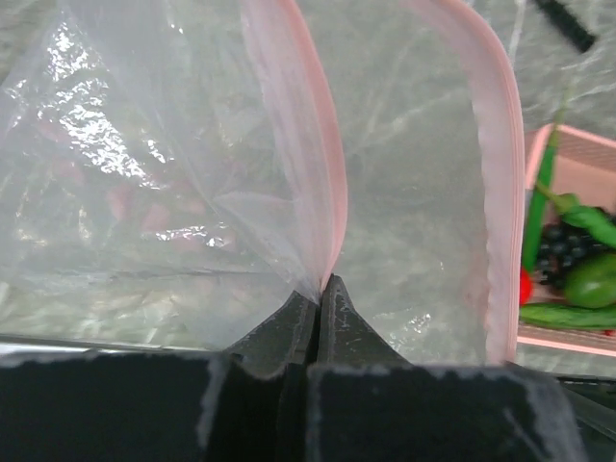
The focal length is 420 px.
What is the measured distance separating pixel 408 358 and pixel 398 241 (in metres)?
0.138

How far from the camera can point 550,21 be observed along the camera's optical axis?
42.9 cm

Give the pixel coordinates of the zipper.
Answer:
(317, 144)

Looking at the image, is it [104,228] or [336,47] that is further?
[336,47]

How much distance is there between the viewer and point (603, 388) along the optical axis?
510mm

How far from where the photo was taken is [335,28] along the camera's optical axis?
40.3cm

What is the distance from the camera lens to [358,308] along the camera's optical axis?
450 millimetres

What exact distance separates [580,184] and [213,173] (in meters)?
0.412

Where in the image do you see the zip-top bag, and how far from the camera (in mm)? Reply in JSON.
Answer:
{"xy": [129, 173], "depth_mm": 362}

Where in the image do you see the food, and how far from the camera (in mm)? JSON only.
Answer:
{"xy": [601, 274], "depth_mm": 400}

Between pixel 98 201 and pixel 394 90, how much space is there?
11.58 inches

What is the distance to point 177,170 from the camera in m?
0.362

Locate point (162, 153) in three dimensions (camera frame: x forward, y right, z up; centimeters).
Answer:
(36.3, -12.3, 6.6)

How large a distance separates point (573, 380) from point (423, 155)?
1.178 ft

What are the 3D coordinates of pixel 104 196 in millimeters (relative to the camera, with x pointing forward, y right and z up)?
(361, -169, 29)

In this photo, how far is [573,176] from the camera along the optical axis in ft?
1.497

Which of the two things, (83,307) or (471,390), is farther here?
(83,307)

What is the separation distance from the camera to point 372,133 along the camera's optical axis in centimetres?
42.3

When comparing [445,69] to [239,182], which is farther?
[445,69]

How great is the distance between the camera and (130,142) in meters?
0.362
